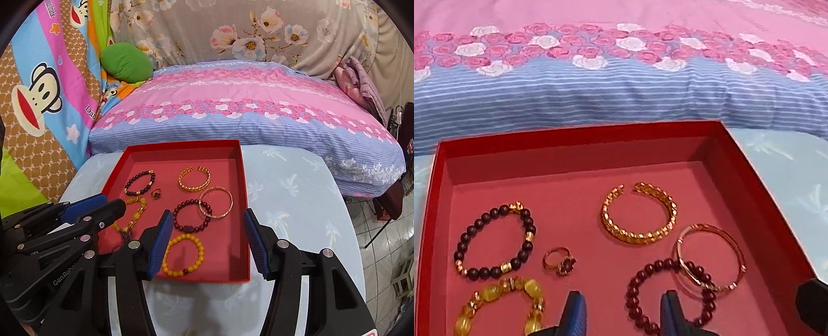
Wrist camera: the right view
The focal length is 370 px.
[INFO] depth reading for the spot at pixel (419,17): 47.0 cm
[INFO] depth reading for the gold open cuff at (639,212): 29.6 cm
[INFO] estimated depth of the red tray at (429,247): 20.7 cm
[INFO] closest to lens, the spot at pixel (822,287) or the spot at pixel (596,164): the spot at pixel (822,287)
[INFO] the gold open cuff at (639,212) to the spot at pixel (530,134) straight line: 10.6 cm
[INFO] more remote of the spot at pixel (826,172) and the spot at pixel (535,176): the spot at pixel (826,172)
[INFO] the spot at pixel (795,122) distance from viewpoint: 43.4 cm
